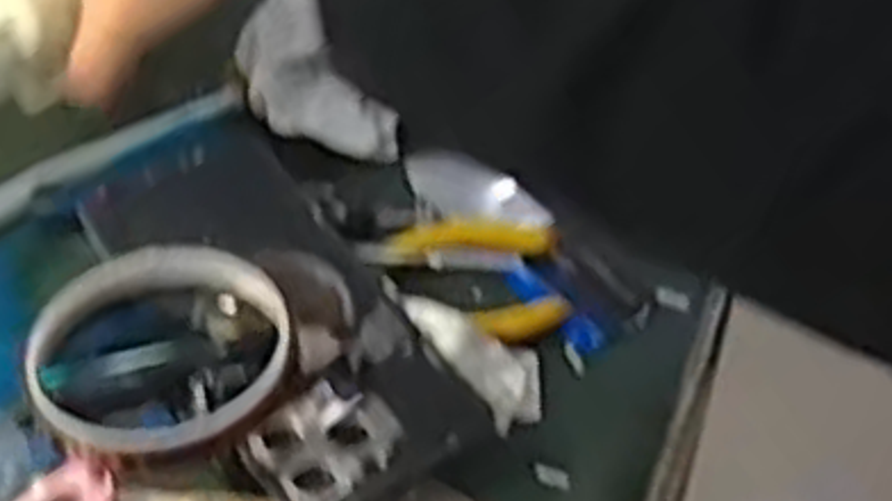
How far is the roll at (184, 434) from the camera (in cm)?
43.4
